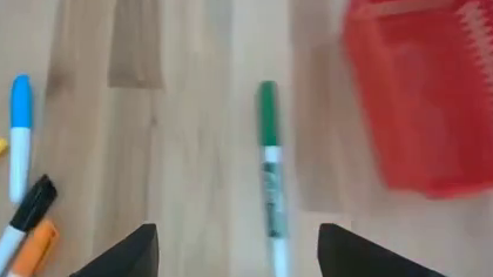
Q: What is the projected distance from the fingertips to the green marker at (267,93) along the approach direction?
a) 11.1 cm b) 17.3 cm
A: b
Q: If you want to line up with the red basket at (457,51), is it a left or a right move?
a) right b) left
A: a
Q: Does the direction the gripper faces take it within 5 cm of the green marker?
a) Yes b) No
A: a
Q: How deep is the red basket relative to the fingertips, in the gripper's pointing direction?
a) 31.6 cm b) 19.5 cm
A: b
